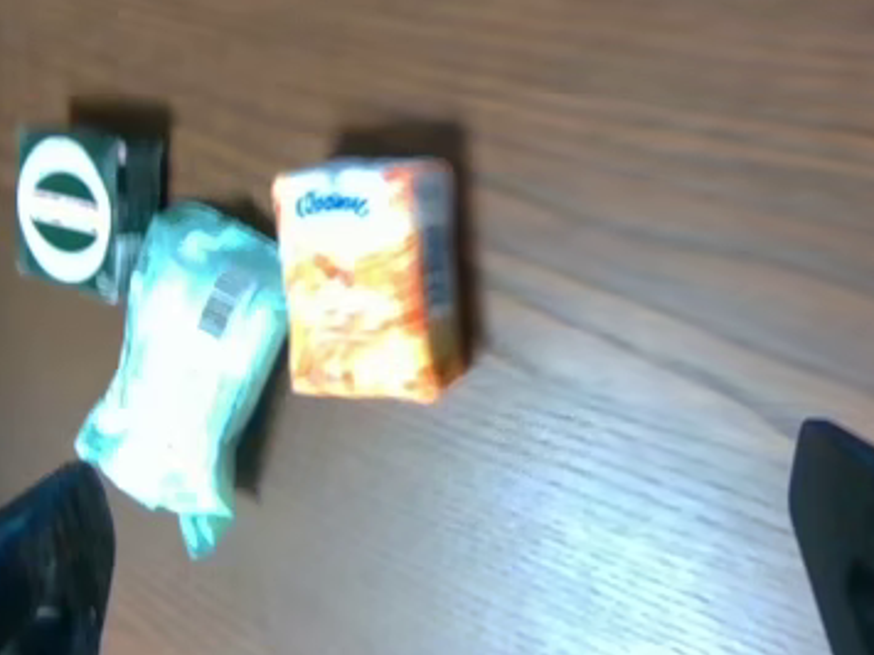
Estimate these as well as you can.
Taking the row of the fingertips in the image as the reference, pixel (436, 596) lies below it.
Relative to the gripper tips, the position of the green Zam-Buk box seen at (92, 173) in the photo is higher.
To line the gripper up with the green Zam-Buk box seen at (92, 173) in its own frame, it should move 5.1 inches to the left and 1.6 inches down.
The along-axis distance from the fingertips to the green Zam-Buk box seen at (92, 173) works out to 8.4 inches.
